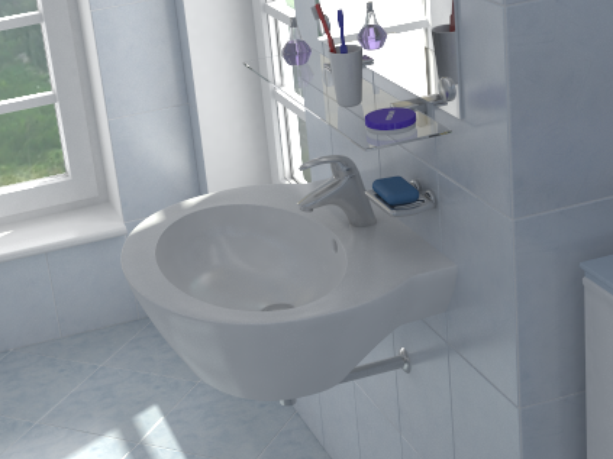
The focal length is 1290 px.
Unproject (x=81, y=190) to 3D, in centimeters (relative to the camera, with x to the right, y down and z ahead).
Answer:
(-71, -12, 403)

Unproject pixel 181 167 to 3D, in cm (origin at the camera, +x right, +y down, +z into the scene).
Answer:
(-38, -19, 392)

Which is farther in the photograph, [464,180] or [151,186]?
[151,186]

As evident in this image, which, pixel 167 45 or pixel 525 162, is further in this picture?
pixel 167 45

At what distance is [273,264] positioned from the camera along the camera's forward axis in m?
2.57

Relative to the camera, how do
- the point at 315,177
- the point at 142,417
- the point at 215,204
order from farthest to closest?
the point at 142,417
the point at 315,177
the point at 215,204

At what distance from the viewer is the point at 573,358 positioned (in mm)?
2136

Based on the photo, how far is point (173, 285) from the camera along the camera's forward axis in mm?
2273

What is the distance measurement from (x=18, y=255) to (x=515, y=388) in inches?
80.7

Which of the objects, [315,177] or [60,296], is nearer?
[315,177]

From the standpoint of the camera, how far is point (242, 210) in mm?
2605

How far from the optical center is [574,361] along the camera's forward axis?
214cm

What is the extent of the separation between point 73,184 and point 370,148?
2.14 metres

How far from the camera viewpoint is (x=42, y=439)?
3.43 meters

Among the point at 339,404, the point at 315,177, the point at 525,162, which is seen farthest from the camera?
the point at 339,404

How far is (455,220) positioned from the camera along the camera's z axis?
2.20 m

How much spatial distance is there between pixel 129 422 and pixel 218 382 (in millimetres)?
1260

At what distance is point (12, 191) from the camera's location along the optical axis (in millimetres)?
3948

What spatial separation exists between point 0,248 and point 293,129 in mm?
964

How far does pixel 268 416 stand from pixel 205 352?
1281mm

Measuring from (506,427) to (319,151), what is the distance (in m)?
0.83

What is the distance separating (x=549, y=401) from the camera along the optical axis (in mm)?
2150

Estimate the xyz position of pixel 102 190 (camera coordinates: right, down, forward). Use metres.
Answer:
(-0.65, -0.13, 4.07)
